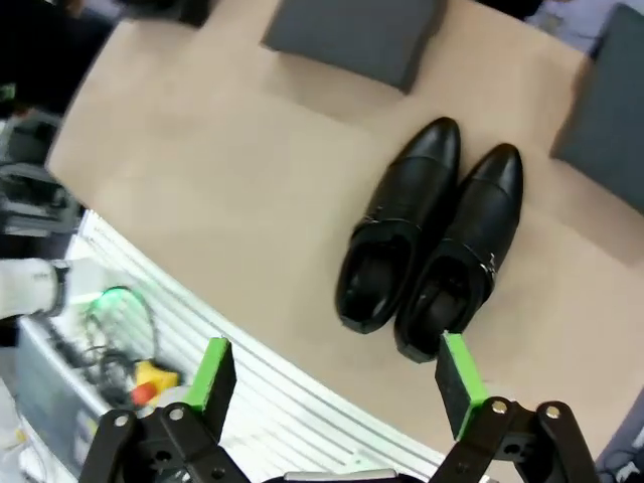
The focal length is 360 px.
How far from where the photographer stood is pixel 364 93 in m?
0.465

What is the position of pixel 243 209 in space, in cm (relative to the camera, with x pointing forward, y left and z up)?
(50.2, 11.2, 5.4)

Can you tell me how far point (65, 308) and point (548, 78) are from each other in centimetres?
96.5

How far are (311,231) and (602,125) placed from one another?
38.7 cm

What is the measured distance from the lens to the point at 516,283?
0.395 metres

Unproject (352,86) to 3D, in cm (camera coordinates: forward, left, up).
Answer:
(47.0, -4.1, 22.5)

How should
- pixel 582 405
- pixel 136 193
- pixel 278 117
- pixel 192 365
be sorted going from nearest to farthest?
1. pixel 582 405
2. pixel 278 117
3. pixel 136 193
4. pixel 192 365

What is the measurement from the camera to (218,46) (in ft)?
1.779

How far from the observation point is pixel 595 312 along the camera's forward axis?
0.361m

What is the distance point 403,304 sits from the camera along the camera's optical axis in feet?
1.131

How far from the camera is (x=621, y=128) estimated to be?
298mm

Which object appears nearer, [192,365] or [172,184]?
[172,184]

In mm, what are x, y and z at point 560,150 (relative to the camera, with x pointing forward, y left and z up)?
(345, -273, 112)

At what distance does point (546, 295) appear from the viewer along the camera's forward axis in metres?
0.383

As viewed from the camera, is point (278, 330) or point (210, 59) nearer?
point (278, 330)

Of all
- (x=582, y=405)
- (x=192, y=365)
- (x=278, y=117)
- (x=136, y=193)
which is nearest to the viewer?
(x=582, y=405)

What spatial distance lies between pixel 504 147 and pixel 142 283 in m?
0.712

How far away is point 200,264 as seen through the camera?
516 millimetres

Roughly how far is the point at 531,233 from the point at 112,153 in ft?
2.296

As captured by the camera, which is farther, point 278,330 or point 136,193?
point 136,193

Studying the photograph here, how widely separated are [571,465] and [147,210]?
0.614 m

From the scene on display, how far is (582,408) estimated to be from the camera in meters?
0.355

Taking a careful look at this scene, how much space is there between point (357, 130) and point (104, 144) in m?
0.495
